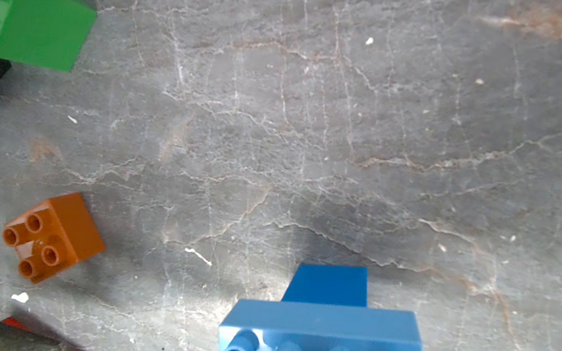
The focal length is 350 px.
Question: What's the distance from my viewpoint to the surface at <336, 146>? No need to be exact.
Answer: About 154 millimetres

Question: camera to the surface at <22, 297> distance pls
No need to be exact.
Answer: About 208 millimetres

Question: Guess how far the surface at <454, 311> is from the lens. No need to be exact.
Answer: About 148 millimetres

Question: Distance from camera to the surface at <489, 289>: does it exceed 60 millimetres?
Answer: Yep

